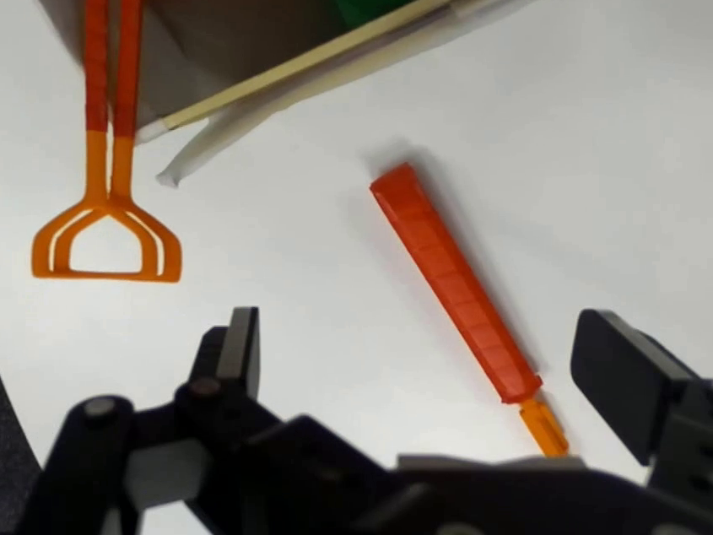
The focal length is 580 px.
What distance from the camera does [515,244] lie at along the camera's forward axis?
28.2cm

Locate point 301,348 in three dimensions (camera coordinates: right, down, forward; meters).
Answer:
(-0.030, 0.043, 0.306)

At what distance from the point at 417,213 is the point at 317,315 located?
0.252 feet

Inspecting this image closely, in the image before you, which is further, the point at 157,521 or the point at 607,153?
the point at 157,521

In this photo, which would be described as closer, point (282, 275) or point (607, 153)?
point (607, 153)

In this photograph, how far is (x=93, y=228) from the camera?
285mm

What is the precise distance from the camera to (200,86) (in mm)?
255

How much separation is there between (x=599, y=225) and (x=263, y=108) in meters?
0.18

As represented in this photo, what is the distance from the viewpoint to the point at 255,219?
0.28 m

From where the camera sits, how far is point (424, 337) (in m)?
0.30

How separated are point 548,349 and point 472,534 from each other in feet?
0.80

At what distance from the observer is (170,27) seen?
0.24 meters

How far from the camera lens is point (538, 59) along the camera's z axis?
0.25 meters

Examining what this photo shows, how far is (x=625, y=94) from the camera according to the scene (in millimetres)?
256

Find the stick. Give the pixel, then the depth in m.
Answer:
(461, 291), 0.277 m

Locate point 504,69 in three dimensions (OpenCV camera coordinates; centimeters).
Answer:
(6.3, -8.5, 25.3)

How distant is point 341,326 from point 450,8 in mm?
178

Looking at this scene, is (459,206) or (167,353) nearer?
(459,206)
